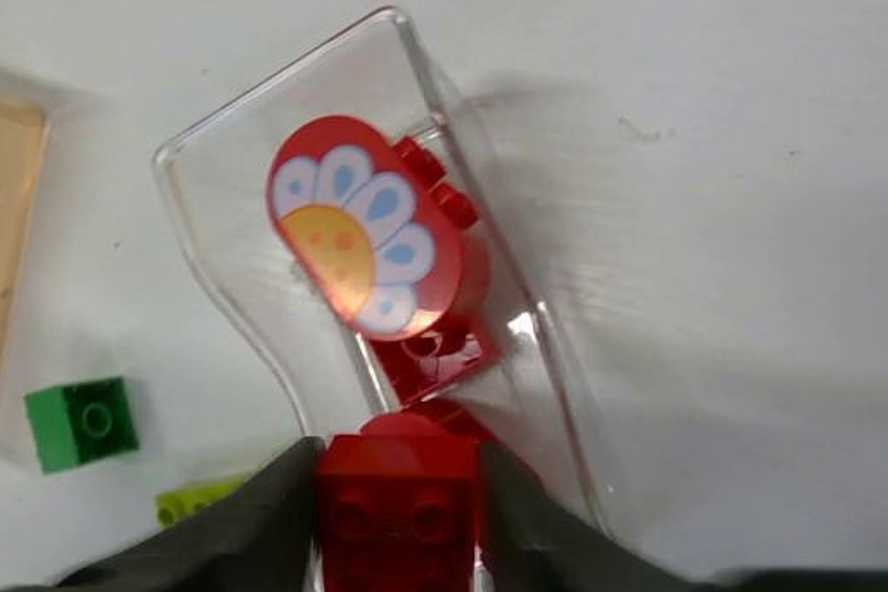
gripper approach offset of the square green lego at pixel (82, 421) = 6.7 cm
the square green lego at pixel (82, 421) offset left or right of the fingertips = 12.4 cm to the left
